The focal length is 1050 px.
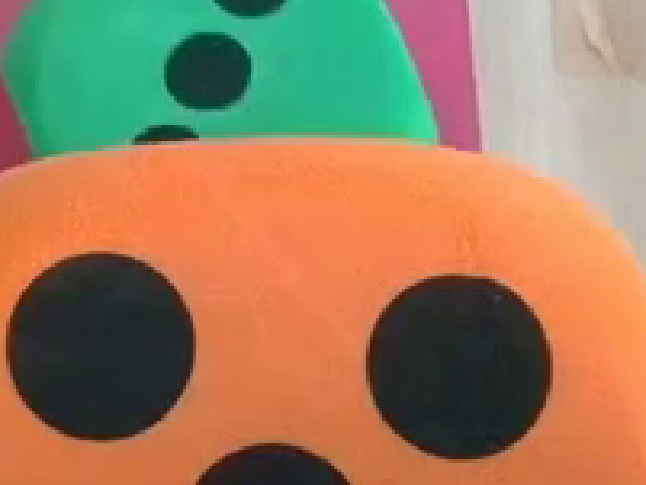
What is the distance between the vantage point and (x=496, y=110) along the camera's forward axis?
0.305 metres

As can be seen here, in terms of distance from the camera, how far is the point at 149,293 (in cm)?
9.6

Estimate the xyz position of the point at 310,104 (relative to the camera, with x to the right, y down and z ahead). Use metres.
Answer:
(-0.003, -0.027, 0.211)

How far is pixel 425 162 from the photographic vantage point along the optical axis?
10.4 cm

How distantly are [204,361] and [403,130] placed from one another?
0.410ft

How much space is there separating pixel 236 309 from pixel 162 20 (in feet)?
0.426

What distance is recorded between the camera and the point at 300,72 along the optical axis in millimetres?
213

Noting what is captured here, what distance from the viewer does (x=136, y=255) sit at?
97mm

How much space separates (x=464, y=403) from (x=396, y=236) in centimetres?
1.7

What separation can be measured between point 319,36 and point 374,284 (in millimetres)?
125

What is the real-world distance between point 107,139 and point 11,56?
0.031 metres

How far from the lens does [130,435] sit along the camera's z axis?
0.092 meters

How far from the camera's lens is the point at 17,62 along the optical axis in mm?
214

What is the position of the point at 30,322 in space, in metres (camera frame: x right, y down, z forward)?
(-0.027, 0.007, 0.094)

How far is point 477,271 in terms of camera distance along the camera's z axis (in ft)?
0.329

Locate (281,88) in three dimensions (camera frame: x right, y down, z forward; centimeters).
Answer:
(-0.9, -3.0, 21.1)

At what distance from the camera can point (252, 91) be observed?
21.0cm
